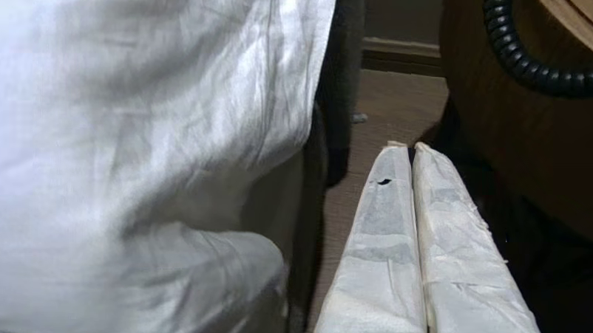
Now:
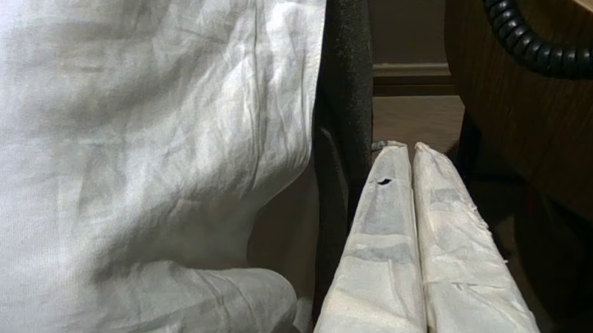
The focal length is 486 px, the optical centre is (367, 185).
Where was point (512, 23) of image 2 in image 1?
[506, 38]
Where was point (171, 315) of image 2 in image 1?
[181, 271]
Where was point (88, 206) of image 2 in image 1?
[119, 170]
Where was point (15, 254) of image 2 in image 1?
[55, 208]
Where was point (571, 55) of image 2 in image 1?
[555, 75]
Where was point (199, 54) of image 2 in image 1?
[219, 32]
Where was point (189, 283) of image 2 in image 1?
[196, 244]
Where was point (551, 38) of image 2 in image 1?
[539, 56]
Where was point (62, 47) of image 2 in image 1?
[104, 22]
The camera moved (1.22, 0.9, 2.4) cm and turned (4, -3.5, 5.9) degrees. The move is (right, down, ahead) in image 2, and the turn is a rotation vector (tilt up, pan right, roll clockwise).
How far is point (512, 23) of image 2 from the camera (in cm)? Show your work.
In image 1: (506, 38)
Lens distortion: small
Corrected for the turn = (506, 38) rotated by (-4, 3.5, -5.9) degrees = (521, 57)
Parallax in y = 57 - 23 = 34 px
Pixels from centre = 57 - 185 = -128 px
Depth = (focal length × move down - pixels from centre × move ahead) / parallax = (486 × 0.9 - (-128) × 2.4) / 34 = (437.4 - (-307.2)) / 34 = 744.6 / 34 = 21.9 cm
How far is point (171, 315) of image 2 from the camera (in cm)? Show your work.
In image 1: (181, 271)
Lens distortion: small
Corrected for the turn = (181, 271) rotated by (-4, 3.5, -5.9) degrees = (223, 321)
Parallax in x = 223 - 171 = 52 px
Pixels from centre = 223 - 367 = -144 px
Depth = (focal length × move right - pixels from centre × move ahead) / parallax = (486 × 1.22 - (-144) × 2.4) / 52 = (592.92 - (-345.6)) / 52 = 938.52 / 52 = 18.0 cm
